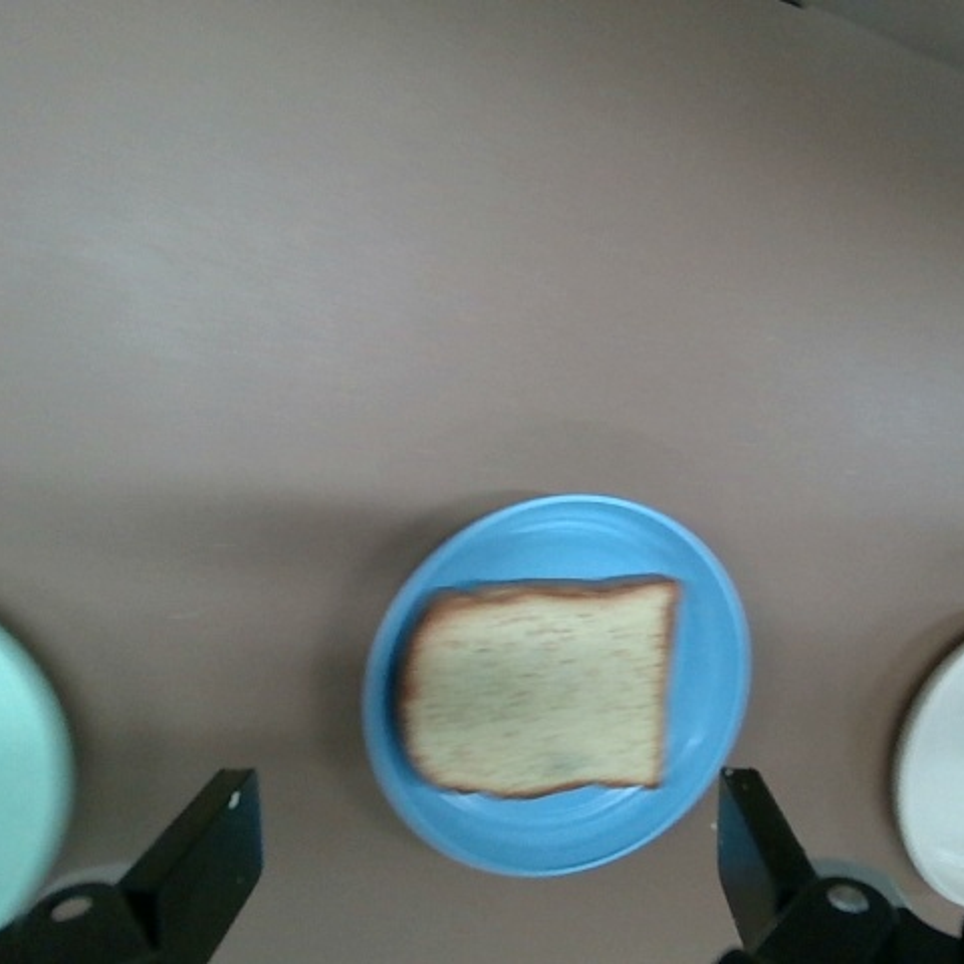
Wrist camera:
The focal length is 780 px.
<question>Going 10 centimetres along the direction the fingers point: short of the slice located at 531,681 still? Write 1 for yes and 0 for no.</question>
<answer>1</answer>
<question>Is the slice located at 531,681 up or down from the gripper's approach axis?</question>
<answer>down</answer>
